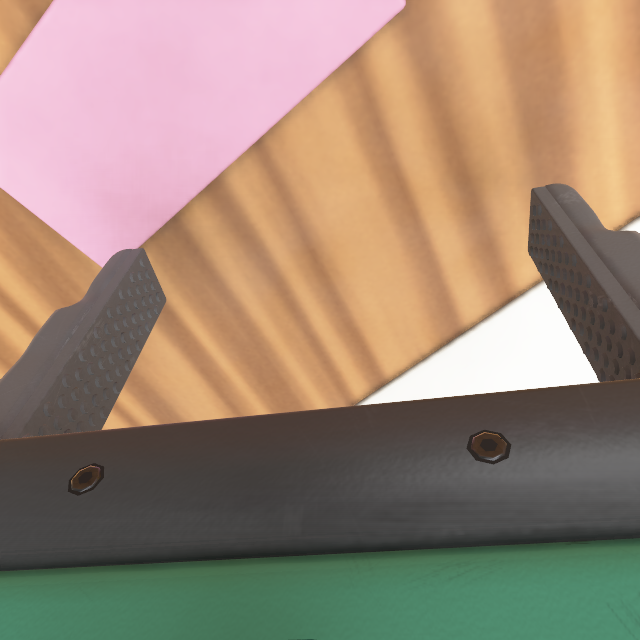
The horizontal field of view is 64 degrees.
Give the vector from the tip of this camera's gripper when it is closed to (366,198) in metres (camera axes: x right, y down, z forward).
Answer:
(0.011, -0.018, 0.014)

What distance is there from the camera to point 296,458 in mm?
62

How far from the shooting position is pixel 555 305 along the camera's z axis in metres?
0.184

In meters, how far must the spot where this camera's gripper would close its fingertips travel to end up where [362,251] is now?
0.028

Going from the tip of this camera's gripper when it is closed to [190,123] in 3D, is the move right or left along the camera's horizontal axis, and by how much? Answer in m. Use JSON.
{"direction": "left", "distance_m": 0.041}

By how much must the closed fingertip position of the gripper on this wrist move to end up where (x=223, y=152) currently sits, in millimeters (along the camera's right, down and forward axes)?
(-33, -30, 4)

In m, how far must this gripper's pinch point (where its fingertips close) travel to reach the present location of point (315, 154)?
0.031

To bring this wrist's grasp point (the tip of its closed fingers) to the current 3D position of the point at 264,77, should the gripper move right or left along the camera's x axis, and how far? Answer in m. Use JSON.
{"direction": "left", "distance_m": 0.019}

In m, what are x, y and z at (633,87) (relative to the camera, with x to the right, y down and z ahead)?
(0.086, -0.064, 0.141)

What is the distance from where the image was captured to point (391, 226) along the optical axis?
0.171m

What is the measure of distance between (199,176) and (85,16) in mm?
49

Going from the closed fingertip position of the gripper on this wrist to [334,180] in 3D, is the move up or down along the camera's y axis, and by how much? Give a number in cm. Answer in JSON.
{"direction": "up", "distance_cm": 2.3}

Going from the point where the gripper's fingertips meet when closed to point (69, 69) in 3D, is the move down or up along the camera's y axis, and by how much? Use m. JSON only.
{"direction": "up", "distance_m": 0.049}

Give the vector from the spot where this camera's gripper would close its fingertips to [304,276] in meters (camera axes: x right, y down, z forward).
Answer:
(-0.009, 0.005, 0.034)

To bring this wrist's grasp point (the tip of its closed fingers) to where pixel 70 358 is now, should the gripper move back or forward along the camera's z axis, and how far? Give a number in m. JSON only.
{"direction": "back", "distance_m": 0.037}

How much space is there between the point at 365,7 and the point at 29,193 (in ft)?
0.389

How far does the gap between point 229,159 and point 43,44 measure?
0.186 ft

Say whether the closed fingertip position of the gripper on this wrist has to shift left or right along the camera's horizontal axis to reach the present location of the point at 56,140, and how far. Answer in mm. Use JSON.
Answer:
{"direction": "left", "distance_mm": 83}

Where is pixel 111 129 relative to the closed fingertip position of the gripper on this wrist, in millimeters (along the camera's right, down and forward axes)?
(-66, -36, 1)

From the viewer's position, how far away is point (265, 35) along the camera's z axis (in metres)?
0.135
